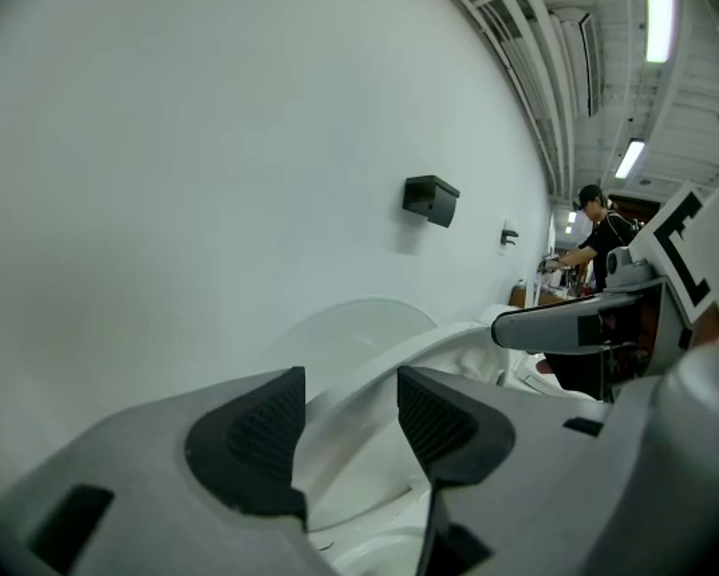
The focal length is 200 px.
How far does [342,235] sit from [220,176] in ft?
0.97

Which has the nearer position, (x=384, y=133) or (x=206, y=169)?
(x=206, y=169)

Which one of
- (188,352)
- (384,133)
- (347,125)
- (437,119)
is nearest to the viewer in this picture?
(188,352)

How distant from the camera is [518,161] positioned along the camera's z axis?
1271 mm

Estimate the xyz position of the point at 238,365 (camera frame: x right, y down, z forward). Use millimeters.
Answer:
(-275, 183, 413)

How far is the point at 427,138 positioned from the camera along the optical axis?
57.4 cm

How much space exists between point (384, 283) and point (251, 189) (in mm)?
448

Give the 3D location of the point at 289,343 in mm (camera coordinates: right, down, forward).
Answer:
(-64, 53, 181)

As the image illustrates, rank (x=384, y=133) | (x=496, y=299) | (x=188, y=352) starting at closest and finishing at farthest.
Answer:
(x=188, y=352) → (x=384, y=133) → (x=496, y=299)

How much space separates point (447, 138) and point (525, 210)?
1650 millimetres

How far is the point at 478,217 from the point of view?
0.94m

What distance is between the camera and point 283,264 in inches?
16.36

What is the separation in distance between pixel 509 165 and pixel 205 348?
1906 mm

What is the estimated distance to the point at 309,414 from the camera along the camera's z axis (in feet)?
0.29

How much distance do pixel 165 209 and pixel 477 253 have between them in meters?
1.26

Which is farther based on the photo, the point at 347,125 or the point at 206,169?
the point at 347,125

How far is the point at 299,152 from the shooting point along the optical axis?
1.176 feet

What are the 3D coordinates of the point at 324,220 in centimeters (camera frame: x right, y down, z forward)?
(-8.0, -15.6, 44.6)

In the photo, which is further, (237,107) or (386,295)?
(386,295)

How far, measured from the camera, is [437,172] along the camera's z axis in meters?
0.65

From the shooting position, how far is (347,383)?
97 mm

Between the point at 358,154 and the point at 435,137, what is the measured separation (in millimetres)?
382

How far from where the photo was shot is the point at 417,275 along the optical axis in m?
0.72
